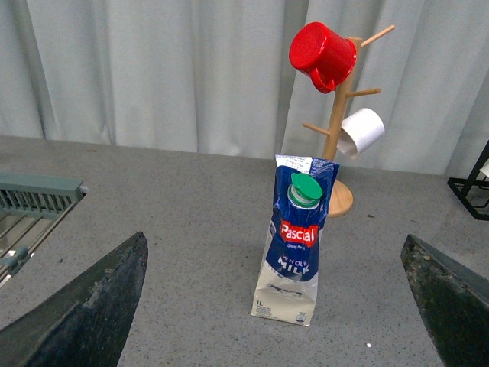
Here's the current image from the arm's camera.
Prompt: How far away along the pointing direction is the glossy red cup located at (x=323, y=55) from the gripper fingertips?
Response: approximately 0.348 m

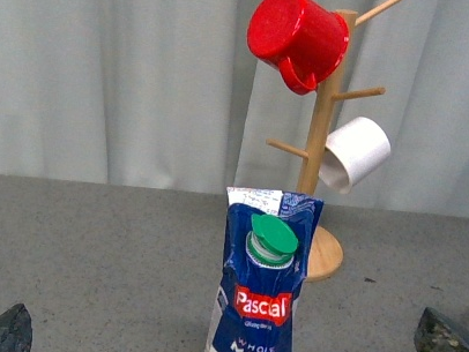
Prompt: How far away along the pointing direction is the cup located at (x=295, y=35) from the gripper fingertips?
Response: approximately 0.348 m

